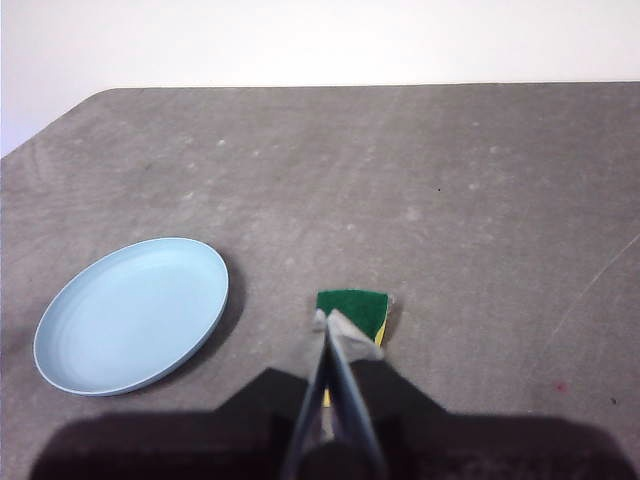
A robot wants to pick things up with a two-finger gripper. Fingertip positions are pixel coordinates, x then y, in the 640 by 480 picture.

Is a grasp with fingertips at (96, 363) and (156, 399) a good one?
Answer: No

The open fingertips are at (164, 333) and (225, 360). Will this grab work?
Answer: Yes

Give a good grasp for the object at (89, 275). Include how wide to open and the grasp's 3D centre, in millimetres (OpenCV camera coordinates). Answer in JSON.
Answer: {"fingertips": [[120, 346], [130, 420]], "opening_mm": 87, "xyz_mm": [-189, 132, 422]}

